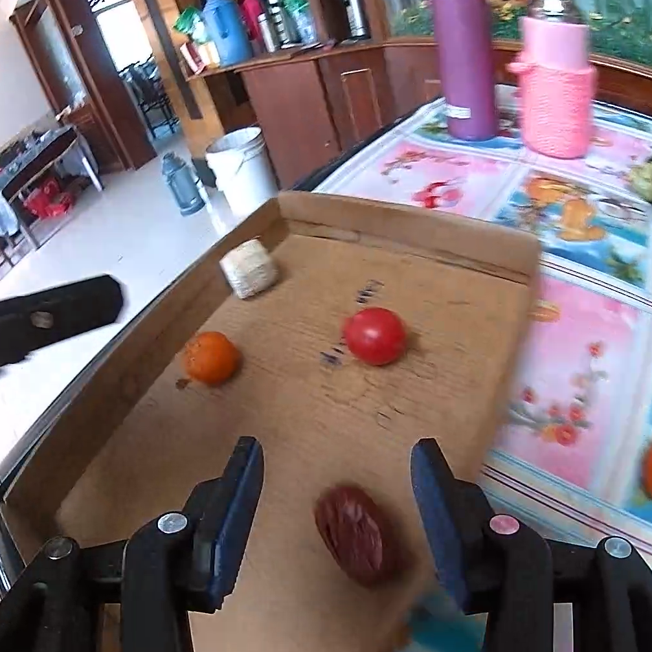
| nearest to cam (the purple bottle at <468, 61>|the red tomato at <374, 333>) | the red tomato |
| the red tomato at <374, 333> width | 1.2 inches |
